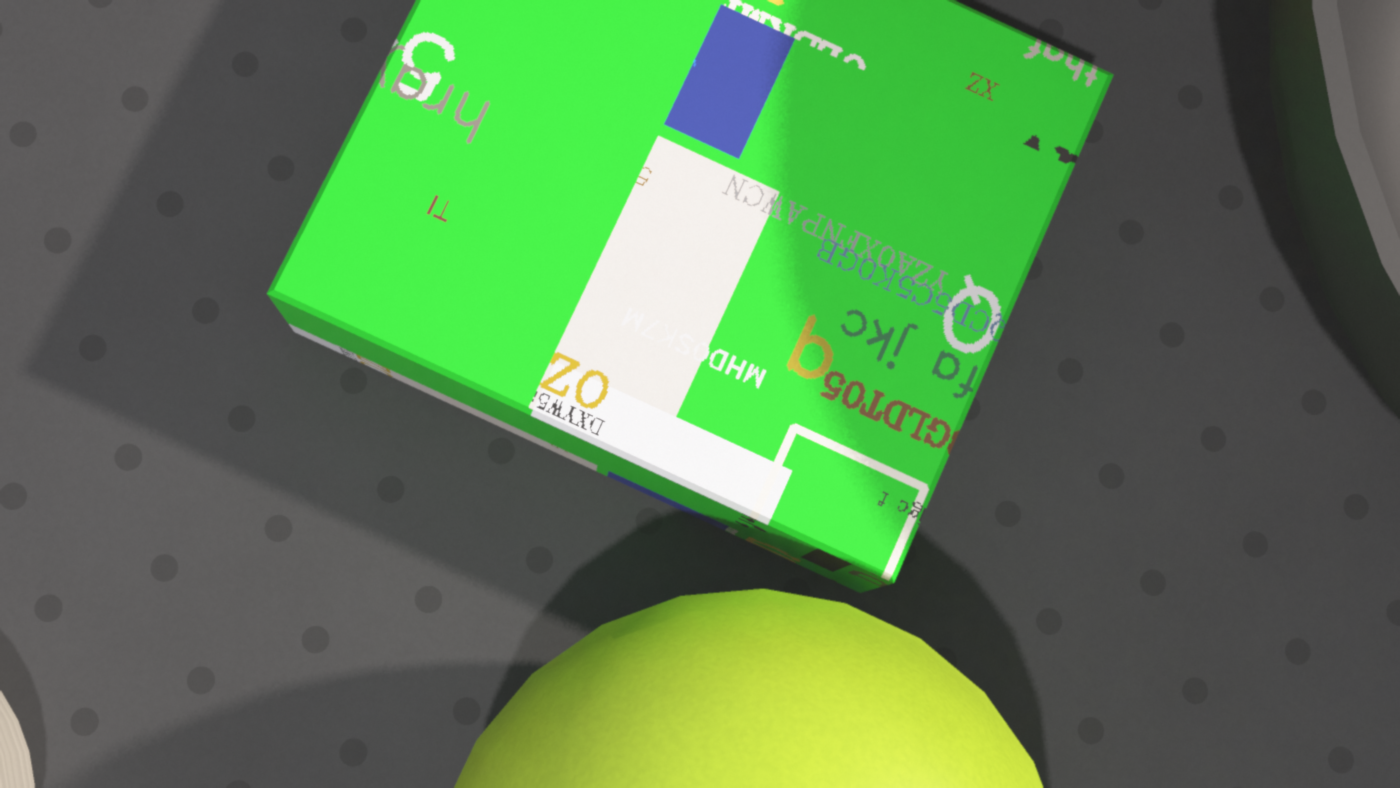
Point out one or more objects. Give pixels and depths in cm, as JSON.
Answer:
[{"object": "box", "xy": [702, 242], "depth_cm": 25.7}]

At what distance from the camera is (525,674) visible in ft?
0.902

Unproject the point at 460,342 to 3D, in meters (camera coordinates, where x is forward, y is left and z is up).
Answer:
(0.252, 0.032, 0.007)

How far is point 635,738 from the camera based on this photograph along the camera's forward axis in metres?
0.210

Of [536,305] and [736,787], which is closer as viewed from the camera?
[736,787]

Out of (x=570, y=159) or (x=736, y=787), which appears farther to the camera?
(x=570, y=159)

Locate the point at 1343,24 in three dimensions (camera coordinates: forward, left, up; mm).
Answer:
(279, -95, 54)

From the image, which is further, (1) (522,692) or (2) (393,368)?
(2) (393,368)

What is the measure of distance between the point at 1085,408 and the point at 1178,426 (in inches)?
0.57

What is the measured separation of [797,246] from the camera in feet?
0.845

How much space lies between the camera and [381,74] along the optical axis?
25.7 cm

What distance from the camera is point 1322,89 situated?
0.221 metres

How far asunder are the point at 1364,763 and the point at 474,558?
13.6cm

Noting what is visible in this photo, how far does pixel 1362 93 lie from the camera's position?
0.284m

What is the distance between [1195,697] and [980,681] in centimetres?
3.3

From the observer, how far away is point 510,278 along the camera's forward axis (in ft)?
0.833

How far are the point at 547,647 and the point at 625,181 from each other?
0.228ft

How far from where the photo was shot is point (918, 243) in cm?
25.9
